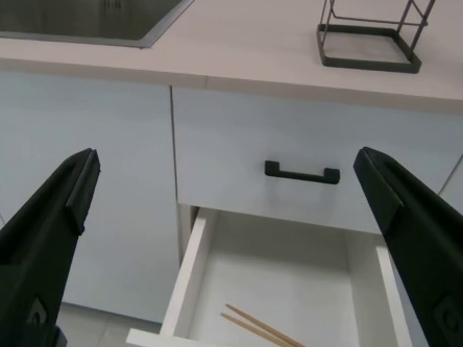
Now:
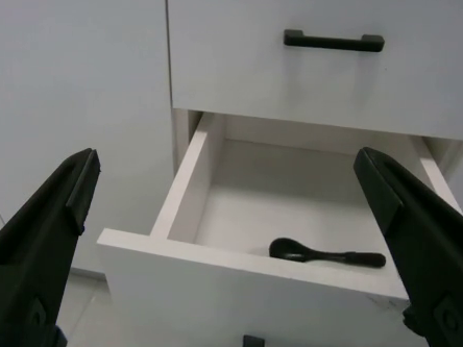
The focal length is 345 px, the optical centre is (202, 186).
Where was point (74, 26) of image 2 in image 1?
[100, 147]
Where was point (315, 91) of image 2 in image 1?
[291, 200]
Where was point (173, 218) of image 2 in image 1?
[179, 307]
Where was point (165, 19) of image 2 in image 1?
[173, 148]
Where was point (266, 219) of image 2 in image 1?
[254, 283]
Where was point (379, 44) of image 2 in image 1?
[336, 179]
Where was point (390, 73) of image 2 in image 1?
[348, 193]
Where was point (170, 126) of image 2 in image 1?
[176, 216]
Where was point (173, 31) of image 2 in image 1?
[179, 156]
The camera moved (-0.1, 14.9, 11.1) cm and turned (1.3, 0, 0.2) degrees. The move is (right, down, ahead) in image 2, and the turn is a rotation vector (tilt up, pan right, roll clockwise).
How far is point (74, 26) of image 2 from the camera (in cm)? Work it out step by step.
In image 1: (100, 147)
Lens distortion: small
Corrected for the turn = (100, 147) rotated by (-1.3, 0, -0.2) degrees = (100, 155)
Disparity in y = 155 − 26 = 129 px
Pixels from centre = 155 − 186 = -31 px
Depth = (focal length × move down − pixels from centre × move ahead) / disparity = (345 × 14.9 − (-31) × 11.1) / 129 = (5140.5 − (-344.1)) / 129 = 5484.6 / 129 = 42.5 cm
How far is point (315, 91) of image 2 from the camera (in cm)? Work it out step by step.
In image 1: (291, 200)
Lens distortion: small
Corrected for the turn = (291, 200) rotated by (-1.3, 0, -0.2) degrees = (291, 208)
Disparity in y = 208 − 91 = 117 px
Pixels from centre = 208 − 186 = 22 px
Depth = (focal length × move down − pixels from centre × move ahead) / disparity = (345 × 14.9 − 22 × 11.1) / 117 = (5140.5 − 244.2) / 117 = 4896.3 / 117 = 41.8 cm
